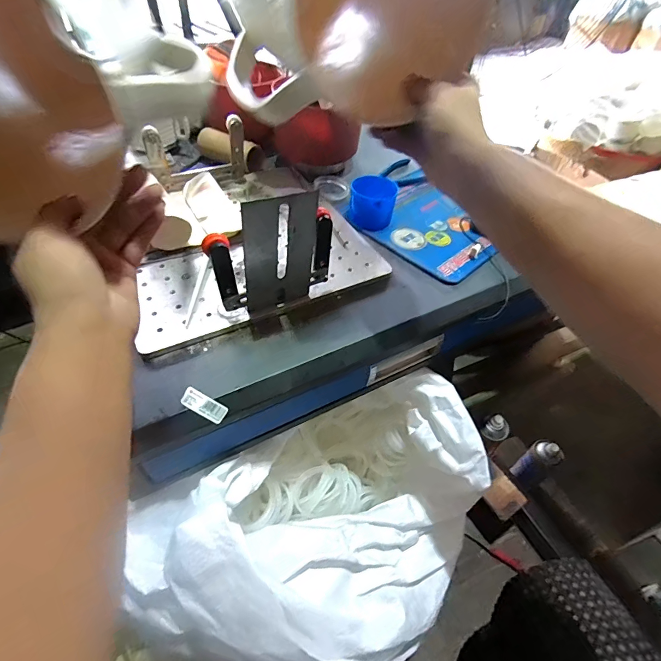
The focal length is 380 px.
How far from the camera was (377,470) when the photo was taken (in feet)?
1.758

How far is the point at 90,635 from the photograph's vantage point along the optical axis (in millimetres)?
201

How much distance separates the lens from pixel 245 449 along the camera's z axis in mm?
414

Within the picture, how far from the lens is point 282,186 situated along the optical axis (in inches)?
22.82

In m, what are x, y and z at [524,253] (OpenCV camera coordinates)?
(0.142, -0.057, 0.281)

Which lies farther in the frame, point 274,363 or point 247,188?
point 247,188

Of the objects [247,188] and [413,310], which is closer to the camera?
[413,310]

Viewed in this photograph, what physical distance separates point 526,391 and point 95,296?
1096 mm

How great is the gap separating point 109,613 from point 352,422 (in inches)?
14.19

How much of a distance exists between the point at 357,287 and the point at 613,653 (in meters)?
0.455

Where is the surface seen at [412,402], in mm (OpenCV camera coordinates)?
(110, 96, 510)

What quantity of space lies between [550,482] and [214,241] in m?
0.943

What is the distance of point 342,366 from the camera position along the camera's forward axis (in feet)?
1.269

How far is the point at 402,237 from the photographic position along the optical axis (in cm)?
52.4

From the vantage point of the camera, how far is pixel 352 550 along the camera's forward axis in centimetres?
37.1

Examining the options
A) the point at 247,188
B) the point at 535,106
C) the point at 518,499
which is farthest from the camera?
the point at 535,106

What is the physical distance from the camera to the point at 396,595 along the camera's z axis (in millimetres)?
366

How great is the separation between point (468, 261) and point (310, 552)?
14.91 inches

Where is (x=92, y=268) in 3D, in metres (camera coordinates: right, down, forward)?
(-0.150, -0.039, 0.241)

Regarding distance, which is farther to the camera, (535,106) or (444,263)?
(535,106)

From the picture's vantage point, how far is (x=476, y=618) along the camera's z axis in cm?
75.2

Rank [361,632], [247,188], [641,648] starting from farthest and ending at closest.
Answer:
1. [247,188]
2. [641,648]
3. [361,632]

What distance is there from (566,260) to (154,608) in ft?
1.358
